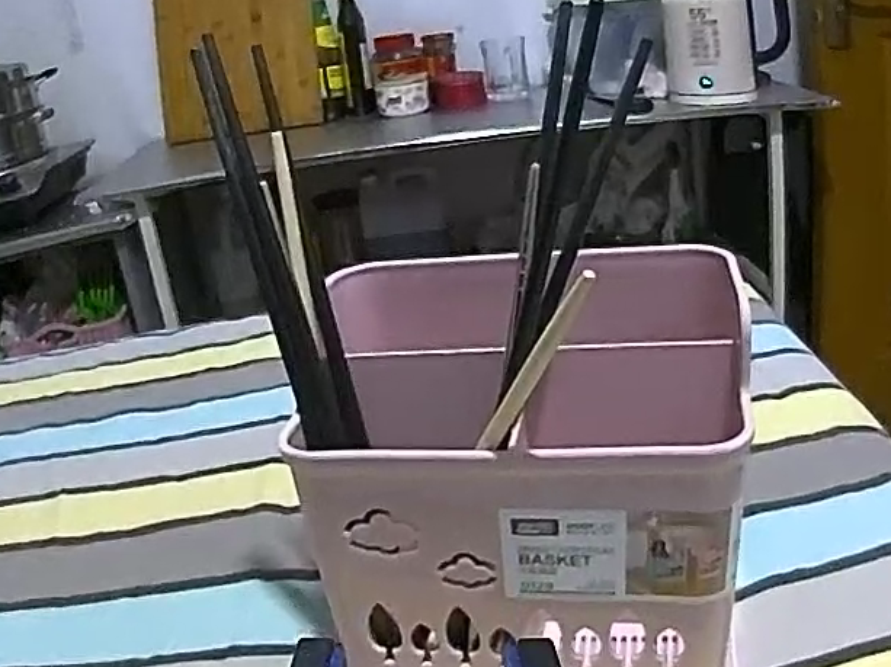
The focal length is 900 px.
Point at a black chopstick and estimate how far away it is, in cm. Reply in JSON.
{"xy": [321, 422], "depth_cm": 30.2}
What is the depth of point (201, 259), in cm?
161.0
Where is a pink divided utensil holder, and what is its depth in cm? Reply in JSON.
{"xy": [596, 534], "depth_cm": 26.6}
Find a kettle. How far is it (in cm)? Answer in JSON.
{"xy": [710, 15], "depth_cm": 118.7}
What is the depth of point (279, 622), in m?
0.377
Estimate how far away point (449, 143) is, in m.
1.254
